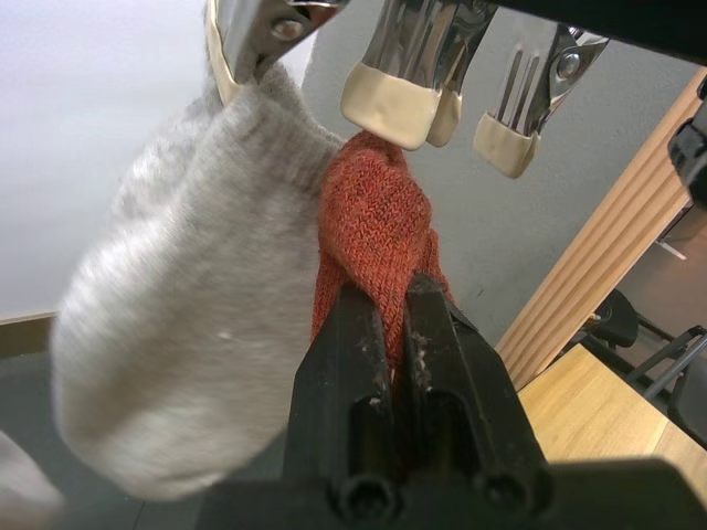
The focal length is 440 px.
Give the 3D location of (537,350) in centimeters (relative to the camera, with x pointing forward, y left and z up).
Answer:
(38.3, -16.0, -7.7)

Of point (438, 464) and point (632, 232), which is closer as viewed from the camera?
point (438, 464)

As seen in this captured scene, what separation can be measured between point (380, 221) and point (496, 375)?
0.114ft

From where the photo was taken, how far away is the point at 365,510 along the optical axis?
0.160ft

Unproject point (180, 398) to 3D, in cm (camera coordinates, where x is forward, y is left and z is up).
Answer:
(14.3, 5.7, -4.5)

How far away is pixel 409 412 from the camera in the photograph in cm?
6.6

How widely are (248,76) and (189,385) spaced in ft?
0.33

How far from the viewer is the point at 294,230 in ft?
0.37

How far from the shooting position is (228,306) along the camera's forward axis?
122 mm

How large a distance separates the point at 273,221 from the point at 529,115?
9.2cm

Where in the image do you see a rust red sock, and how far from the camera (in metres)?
[376, 203], 0.085 metres

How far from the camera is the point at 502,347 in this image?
0.40m

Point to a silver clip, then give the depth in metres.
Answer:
(404, 83), 0.097 metres

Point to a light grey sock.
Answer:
[188,321]

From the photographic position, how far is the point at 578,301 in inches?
13.83

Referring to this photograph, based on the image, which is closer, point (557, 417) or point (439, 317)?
point (439, 317)

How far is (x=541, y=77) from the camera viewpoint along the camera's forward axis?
0.438 ft

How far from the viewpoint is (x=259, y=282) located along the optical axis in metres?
0.12

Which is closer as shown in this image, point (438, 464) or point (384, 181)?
point (438, 464)
